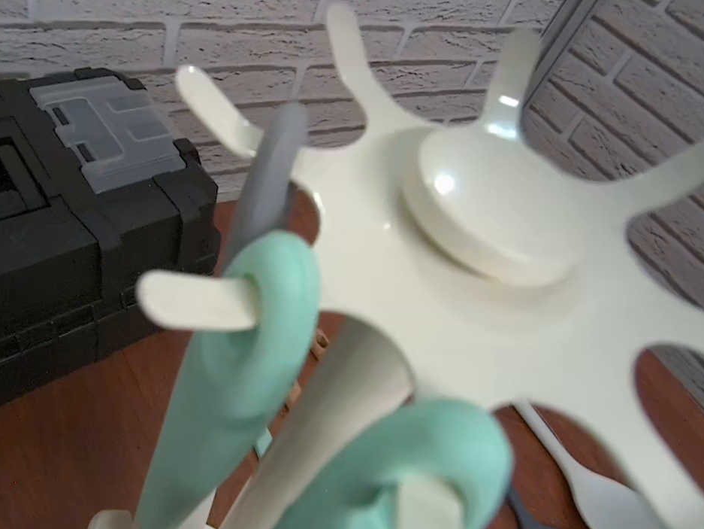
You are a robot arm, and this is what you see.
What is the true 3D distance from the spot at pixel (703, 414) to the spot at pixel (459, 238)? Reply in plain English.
That's roughly 78.8 cm.
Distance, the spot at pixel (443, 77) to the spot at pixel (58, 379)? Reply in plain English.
It comes to 63.0 cm.
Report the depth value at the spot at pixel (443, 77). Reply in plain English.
Estimated at 76.9 cm.
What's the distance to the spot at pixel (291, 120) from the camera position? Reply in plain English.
Looks like 8.8 cm.
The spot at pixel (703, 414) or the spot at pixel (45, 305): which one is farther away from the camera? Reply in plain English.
That's the spot at pixel (703, 414).
